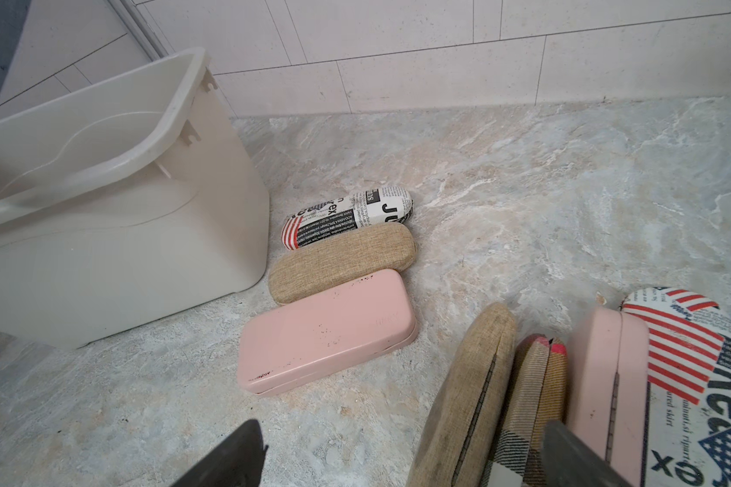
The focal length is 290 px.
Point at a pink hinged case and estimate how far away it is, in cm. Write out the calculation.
Position in the image: (354, 322)
Edge pixels: (238, 365), (409, 301)
Size in pixels = √((409 - 238)² + (365 - 301)²) = 183 px
True size ≈ 16.4 cm
Depth = focal length · true size / size in pixels = 290 · 16.4 / 183 = 26.0 cm
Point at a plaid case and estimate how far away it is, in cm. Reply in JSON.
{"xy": [512, 484], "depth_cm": 15.4}
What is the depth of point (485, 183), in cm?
36.8
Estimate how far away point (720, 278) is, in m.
0.244
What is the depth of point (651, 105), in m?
0.378
